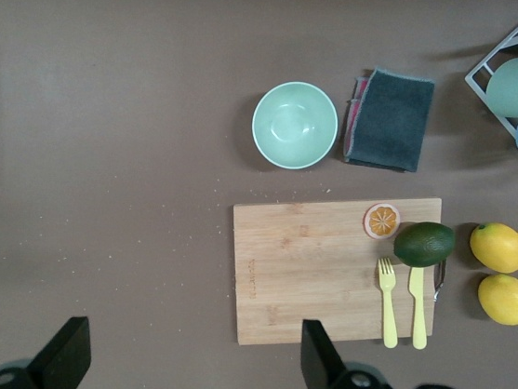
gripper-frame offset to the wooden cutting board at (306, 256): 5.8 in right, 3.2 in down and 15.8 in forward
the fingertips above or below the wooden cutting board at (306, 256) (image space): below
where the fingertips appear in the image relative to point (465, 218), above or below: below
